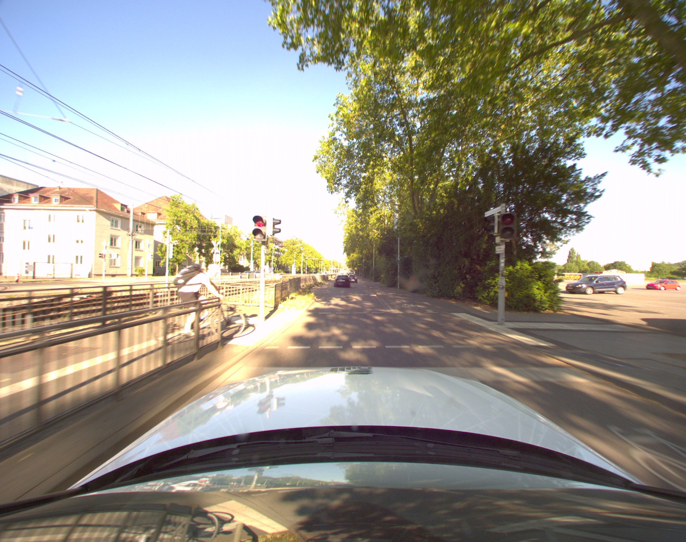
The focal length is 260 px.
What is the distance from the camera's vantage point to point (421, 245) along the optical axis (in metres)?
17.3

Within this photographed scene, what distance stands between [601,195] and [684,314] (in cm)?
552

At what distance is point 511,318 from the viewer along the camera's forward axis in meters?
8.84

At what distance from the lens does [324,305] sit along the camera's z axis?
12895 mm

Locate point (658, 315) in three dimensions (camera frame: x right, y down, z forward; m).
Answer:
(11.55, 1.67, 9.53)

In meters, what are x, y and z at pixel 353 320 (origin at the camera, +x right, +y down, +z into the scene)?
(0.18, 1.64, 8.41)

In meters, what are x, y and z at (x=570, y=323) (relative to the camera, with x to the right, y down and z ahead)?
(6.96, 1.65, 8.02)

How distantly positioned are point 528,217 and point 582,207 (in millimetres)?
1602

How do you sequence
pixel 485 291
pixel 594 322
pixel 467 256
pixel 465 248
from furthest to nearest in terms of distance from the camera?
1. pixel 467 256
2. pixel 465 248
3. pixel 485 291
4. pixel 594 322

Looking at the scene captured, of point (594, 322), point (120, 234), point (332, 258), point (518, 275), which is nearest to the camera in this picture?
point (594, 322)

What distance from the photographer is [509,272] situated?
10.7m

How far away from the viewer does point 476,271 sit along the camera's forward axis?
12757 millimetres

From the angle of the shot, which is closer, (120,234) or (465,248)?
(465,248)

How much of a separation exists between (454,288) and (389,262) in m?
16.0

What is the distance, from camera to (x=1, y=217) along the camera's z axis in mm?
38121

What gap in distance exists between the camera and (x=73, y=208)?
3715cm

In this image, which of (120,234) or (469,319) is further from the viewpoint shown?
(120,234)

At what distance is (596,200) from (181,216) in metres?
54.7

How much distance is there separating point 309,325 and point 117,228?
49978 millimetres

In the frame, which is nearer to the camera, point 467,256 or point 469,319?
point 469,319

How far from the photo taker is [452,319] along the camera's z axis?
843cm

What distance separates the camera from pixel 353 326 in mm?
7400

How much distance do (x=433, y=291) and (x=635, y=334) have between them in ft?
28.5
